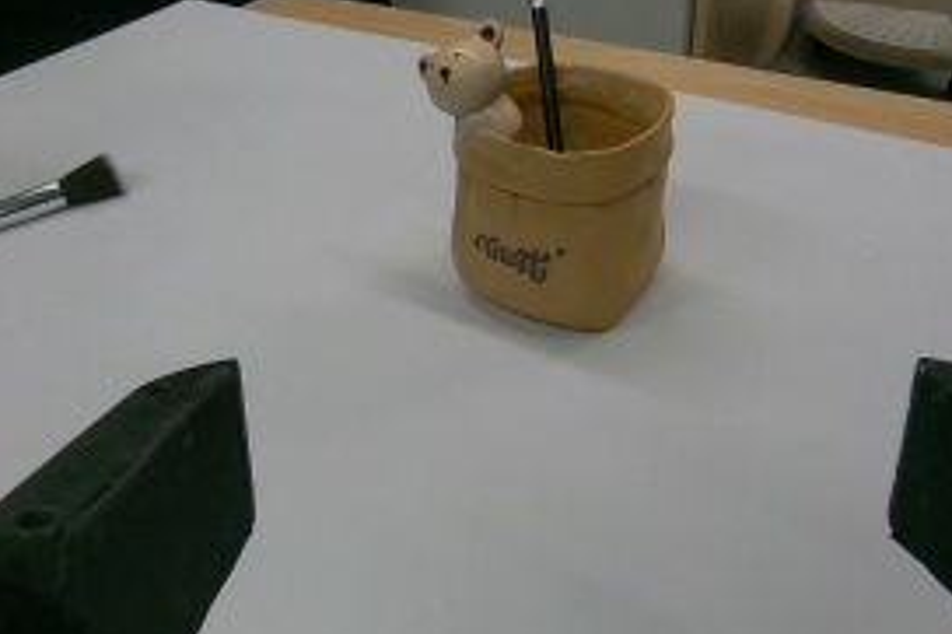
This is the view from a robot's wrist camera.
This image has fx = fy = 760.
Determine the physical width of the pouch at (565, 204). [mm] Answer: My estimate is 73 millimeters.
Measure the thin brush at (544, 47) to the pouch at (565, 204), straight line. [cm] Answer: Straight line: 7 centimeters.
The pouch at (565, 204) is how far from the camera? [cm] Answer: About 25 centimeters from the camera.
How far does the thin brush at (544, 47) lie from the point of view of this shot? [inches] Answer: The depth is 11 inches.
